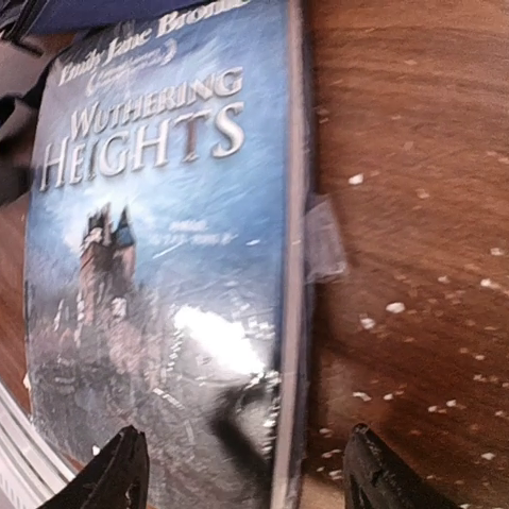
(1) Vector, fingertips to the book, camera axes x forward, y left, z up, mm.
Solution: (25, 25, 35)
